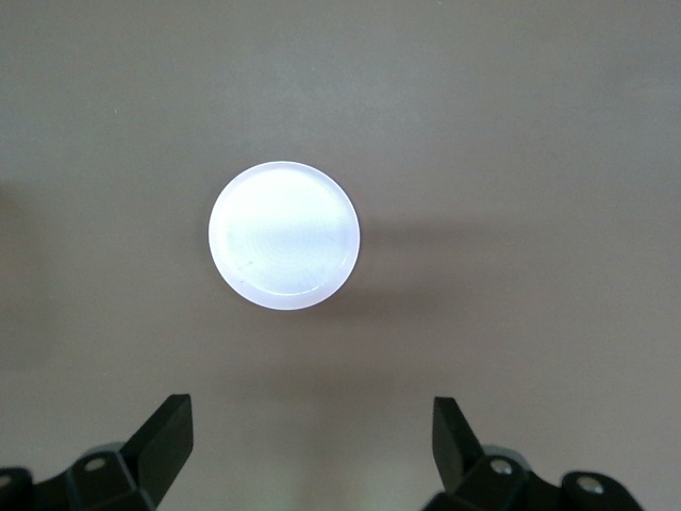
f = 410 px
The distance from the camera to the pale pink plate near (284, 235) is 52.1 cm.
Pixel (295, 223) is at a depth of 51.8 cm.
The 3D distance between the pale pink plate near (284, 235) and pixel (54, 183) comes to 29.3 cm.
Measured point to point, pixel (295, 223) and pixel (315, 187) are 5.1 cm apart.
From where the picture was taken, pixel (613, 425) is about 57.7 cm away.
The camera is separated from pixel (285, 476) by 59.8 cm.
